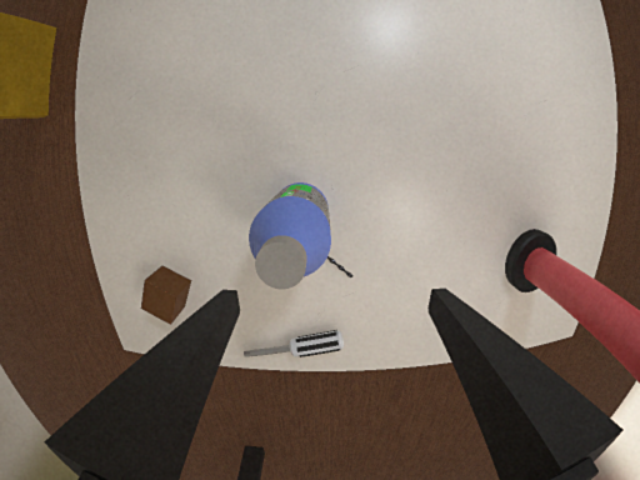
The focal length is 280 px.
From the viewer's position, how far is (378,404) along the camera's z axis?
4.817 feet

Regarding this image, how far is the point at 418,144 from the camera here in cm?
28.4

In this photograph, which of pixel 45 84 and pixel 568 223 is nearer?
pixel 568 223

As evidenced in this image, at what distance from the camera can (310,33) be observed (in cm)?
24.7

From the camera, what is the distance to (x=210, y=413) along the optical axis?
153.8cm

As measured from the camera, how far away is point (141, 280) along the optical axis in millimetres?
341

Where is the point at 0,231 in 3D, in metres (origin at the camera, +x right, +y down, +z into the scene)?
(-2.482, -0.063, 1.160)

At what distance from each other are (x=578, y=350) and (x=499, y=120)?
91.93 inches

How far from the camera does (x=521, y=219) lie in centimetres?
30.7

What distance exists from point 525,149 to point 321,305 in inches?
13.08

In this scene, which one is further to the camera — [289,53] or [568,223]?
[568,223]

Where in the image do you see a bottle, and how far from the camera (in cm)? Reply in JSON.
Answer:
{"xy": [294, 224], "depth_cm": 18.2}

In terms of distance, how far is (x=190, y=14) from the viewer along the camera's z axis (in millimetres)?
234

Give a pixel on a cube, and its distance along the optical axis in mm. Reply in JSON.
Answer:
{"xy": [165, 294], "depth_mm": 294}

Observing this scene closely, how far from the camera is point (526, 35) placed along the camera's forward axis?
0.228 metres

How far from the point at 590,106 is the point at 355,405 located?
171.4 centimetres

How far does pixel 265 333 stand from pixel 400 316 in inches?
7.14

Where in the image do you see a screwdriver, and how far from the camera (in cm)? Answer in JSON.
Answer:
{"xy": [306, 345], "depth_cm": 33.8}

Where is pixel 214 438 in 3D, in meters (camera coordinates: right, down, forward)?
(-0.793, 1.487, 1.647)

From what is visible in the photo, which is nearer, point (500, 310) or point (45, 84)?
point (500, 310)
